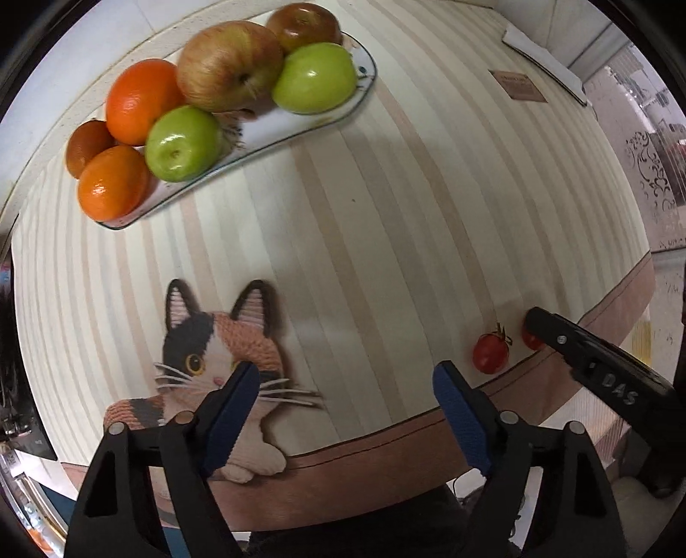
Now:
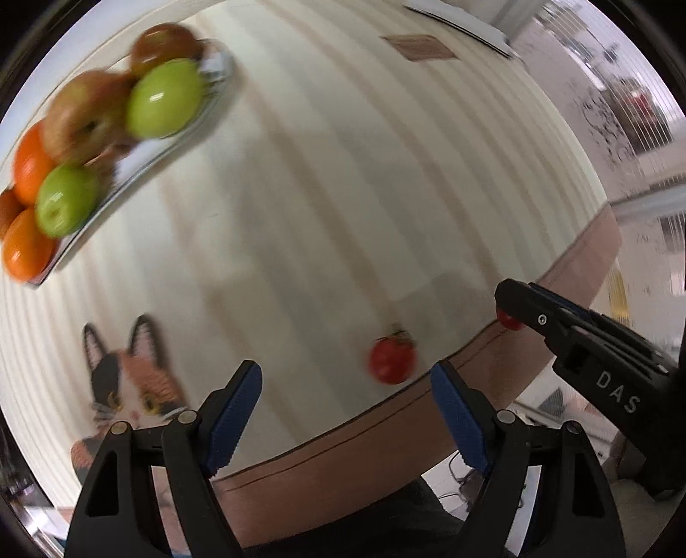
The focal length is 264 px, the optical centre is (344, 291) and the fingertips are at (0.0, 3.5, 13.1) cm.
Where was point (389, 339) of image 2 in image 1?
[493, 335]
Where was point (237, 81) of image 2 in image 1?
[374, 82]
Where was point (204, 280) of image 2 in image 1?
[336, 259]
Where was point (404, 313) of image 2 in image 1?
[501, 317]
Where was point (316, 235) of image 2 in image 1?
[444, 240]
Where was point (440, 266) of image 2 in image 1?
[529, 285]
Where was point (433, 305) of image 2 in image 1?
[520, 315]
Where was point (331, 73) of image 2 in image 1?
[454, 98]
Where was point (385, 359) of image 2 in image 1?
[486, 352]
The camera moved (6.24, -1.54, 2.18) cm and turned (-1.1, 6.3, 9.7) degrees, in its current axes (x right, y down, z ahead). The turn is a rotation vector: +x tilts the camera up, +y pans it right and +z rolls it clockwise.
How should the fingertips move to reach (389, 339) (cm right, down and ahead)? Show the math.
Match in image 1: (493, 335)
Lens distortion: too large to triangulate
Depth by eye ≈ 16.0 cm
Right of the camera = (x − centre x) × depth ÷ focal length = (389 − 344) × 16.0 ÷ 264 = 2.7 cm
Down from the camera = (y − centre y) × depth ÷ focal length = (339 − 291) × 16.0 ÷ 264 = 2.9 cm
From the fingertips = (right, down, depth) − fingertips = (2.7, 2.9, 16.0) − (0.0, 3.5, 13.1) = (2.7, -0.6, 2.9) cm
Between the fingers? no
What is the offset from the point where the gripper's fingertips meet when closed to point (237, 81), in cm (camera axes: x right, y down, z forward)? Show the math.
Match in image 1: (374, 82)
Lens distortion: too large to triangulate
Depth by eye ≈ 15.7 cm
Right of the camera ≈ -9.1 cm
Down from the camera ≈ -17.8 cm
From the fingertips = (right, down, depth) − fingertips = (-9.1, -17.8, 15.7) − (0.0, 3.5, 13.1) = (-9.1, -21.3, 2.6) cm
Between the fingers? no
